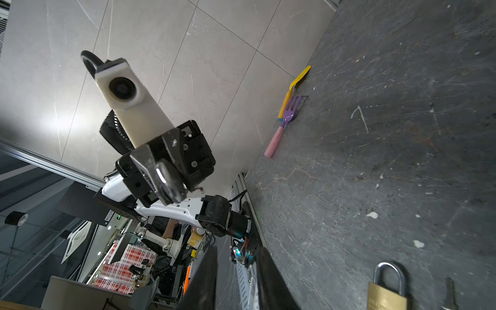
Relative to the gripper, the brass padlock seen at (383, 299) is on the right.
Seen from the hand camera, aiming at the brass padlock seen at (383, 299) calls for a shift down.
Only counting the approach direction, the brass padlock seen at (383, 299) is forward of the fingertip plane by 0.03 metres.
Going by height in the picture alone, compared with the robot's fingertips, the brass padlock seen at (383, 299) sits lower.
